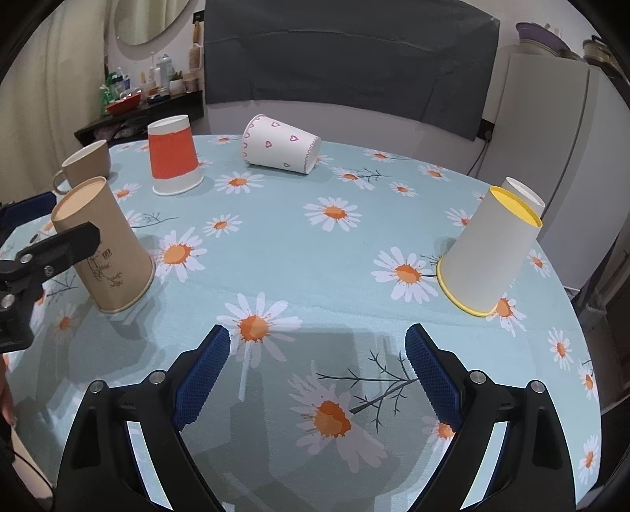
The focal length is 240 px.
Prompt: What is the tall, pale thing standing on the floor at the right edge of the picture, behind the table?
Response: It looks like a light grey cabinet or refrigerator.

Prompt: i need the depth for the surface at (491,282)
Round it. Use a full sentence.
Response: The camera is separated from the surface at (491,282) by 6 inches.

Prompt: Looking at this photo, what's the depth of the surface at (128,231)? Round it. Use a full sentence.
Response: The z-distance from the camera to the surface at (128,231) is 6 inches.

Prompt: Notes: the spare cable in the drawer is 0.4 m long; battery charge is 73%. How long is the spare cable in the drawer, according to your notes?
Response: 0.4 m

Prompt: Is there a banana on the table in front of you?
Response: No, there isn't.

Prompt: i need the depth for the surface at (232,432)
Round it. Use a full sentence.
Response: The distance from the camera to the surface at (232,432) is 4 inches.

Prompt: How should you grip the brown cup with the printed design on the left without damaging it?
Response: Close your fingers gently around its sides, since squeezing hard could crush it.

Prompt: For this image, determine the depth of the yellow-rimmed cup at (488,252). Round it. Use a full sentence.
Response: The yellow-rimmed cup at (488,252) has a depth from the camera of 6 inches.

